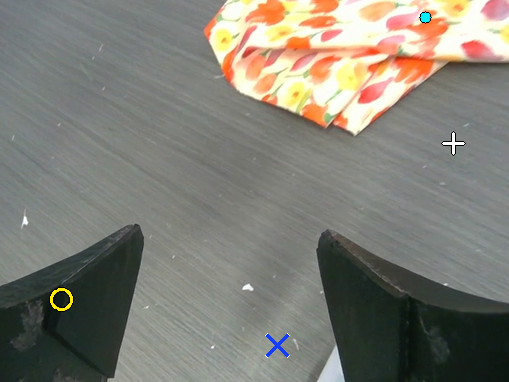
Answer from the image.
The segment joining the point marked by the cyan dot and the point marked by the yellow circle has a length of 0.374 meters.
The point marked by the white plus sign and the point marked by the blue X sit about 0.249 meters from each other.
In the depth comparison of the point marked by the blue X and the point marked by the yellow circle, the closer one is the point marked by the yellow circle.
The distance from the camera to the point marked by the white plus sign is 0.335 meters.
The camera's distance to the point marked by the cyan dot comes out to 0.329 meters.
